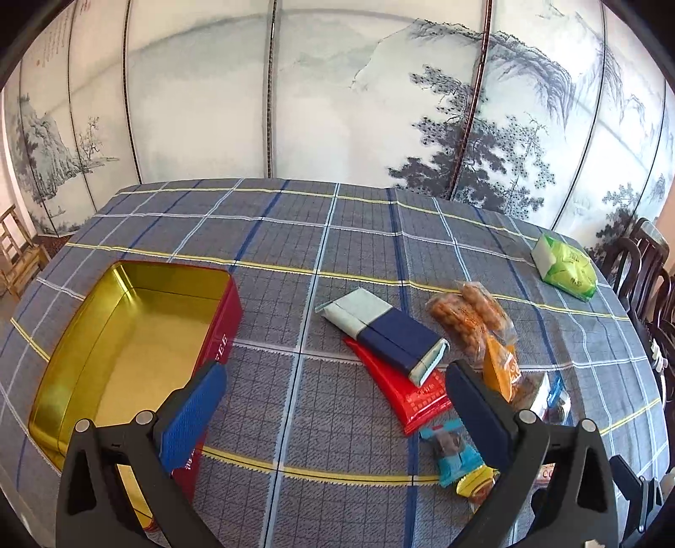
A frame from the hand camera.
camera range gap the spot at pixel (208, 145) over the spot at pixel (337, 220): 18.5 cm
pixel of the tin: (126, 337)
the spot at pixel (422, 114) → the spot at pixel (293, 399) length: 64.2 cm
